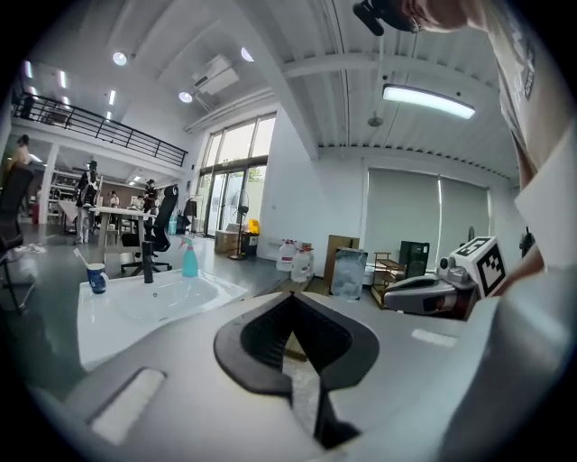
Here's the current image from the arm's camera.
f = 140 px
**Question:** From where this photo was taken, how far away is the spray bottle at (189,258) in centimeters? Answer in a sentence.
**Answer:** In this image, the depth of the spray bottle at (189,258) is roughly 58 centimeters.

**Question:** Relative to the camera, is the spot at (260,211) nearer than the spot at (343,207)?
**Answer:** No

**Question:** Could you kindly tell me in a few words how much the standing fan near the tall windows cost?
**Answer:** The photo can't tell me.

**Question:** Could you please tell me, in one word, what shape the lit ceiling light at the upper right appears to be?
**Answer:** Rectangular

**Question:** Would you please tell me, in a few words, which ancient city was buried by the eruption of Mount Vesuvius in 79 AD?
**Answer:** The Roman city of Pompeii

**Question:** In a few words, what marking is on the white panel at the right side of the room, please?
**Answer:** A black-and-white square marker pattern

